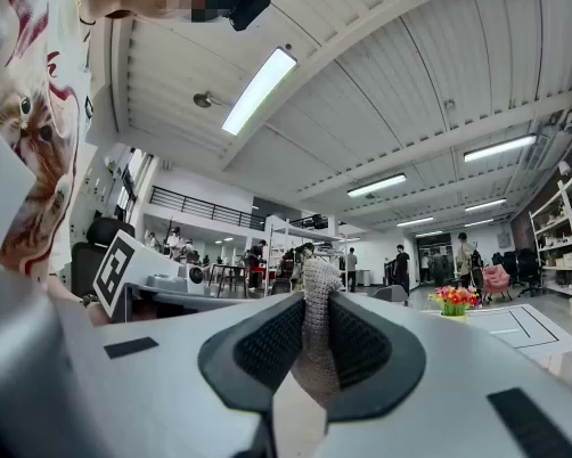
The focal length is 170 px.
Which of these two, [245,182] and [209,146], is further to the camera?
[245,182]

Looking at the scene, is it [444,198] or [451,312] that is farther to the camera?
[444,198]

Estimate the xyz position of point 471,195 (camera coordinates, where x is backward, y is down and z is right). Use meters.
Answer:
(-3.227, -0.841, 5.391)

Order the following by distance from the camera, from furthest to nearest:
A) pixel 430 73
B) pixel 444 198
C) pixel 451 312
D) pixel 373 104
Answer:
pixel 444 198 → pixel 373 104 → pixel 430 73 → pixel 451 312

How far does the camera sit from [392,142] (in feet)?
7.225

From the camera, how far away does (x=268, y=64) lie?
1070 mm

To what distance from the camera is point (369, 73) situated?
1.238 metres

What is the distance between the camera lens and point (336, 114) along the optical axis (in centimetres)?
189.8

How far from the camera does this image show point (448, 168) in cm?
244.7

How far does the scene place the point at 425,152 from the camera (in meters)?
1.977

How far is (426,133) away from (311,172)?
2.281m

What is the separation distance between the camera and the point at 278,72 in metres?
1.135

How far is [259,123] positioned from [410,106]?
6.581 feet

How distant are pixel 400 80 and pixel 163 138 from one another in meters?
3.775

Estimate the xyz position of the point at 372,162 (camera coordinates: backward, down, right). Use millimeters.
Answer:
(-2734, -1217, 1561)

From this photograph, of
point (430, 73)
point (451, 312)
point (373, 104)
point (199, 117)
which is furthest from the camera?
point (199, 117)

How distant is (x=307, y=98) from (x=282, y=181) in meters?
2.316

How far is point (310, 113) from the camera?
1.958m

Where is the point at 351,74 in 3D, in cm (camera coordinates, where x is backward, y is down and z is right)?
(-130.7, -164.4, 64.0)

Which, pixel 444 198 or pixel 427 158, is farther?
pixel 444 198

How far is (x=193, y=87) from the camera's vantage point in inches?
64.92

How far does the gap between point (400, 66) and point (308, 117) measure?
4.324 feet

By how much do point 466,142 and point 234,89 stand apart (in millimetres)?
3706
